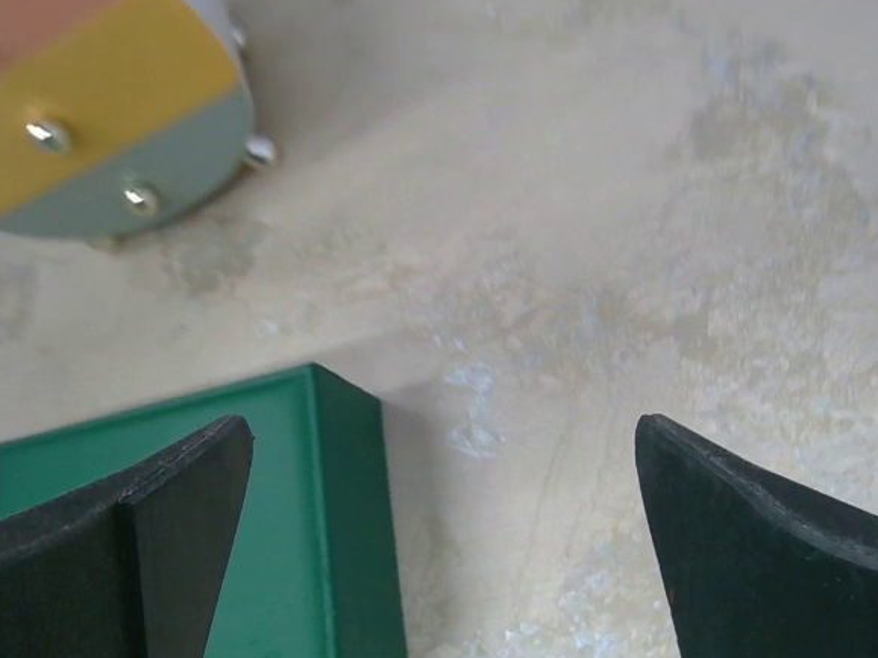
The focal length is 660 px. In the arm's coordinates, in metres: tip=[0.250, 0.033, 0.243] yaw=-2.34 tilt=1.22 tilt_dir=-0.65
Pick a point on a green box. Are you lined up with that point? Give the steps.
Green box: at (308, 655)
Spot straight below the gripper: (579, 509)
Gap right in the picture ≈ -0.116 m
Gap up in the picture ≈ -0.071 m
Picture right, in the arm's axes = (cos(yaw), sin(yaw)) = (cos(-2.34), sin(-2.34)) = (-0.696, -0.718)
Picture up, in the arm's axes = (-sin(yaw), cos(yaw)) = (0.718, -0.696)
Move = gap right * picture right + gap up * picture up = -0.116 * (-0.696, -0.718) + (-0.071) * (0.718, -0.696) = (0.030, 0.133) m
Goal = tip + move = (0.250, 0.033) + (0.030, 0.133) = (0.280, 0.166) m
Length of the move = sqrt(0.030^2 + 0.133^2) = 0.136 m
Lined up (within 0.02 m)? 0.136 >= 0.02, so no
